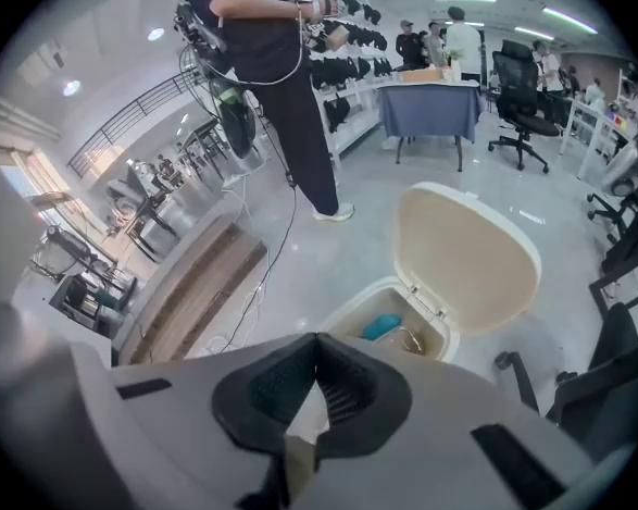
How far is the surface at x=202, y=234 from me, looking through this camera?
1.302 meters
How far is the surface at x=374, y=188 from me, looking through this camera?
1.175 meters
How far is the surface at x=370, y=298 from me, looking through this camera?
0.354 meters
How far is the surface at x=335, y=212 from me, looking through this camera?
1.055 meters
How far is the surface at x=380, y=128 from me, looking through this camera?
1.929 meters
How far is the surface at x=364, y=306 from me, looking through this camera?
0.365 meters
